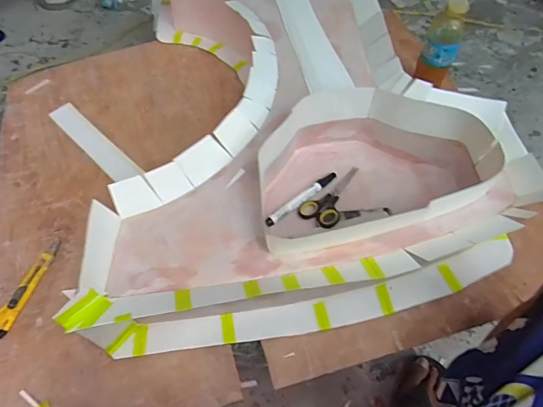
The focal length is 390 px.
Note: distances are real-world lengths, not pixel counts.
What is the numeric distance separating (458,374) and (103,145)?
0.70m

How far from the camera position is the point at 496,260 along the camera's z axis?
24.72 inches

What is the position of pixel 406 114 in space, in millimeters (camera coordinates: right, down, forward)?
(212, -141, 614)

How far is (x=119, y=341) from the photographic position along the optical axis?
1.806 ft

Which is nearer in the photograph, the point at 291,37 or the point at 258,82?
the point at 258,82

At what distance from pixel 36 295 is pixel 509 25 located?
155.8 cm

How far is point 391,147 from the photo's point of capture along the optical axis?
2.227 ft

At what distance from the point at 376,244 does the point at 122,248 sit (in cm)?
32.5

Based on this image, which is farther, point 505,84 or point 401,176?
point 505,84

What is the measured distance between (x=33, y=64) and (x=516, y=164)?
142.6 centimetres

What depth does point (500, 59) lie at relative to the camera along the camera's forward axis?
1261 millimetres

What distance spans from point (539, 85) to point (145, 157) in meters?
1.16

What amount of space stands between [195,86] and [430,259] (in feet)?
2.05

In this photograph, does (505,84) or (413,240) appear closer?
(413,240)

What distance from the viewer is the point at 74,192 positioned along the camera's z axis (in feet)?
2.31

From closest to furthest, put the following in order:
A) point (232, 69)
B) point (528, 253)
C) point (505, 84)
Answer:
point (528, 253)
point (232, 69)
point (505, 84)

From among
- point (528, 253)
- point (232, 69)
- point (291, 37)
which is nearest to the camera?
point (528, 253)

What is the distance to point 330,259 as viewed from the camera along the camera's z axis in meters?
0.50

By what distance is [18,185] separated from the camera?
710 mm

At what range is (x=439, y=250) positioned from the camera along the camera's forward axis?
475mm

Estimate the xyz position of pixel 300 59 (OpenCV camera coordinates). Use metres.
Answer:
(0.051, -0.260, 0.690)

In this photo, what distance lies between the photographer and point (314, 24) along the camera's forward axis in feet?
2.45

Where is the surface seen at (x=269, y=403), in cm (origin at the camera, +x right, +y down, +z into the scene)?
(-0.5, 37.1, 74.5)
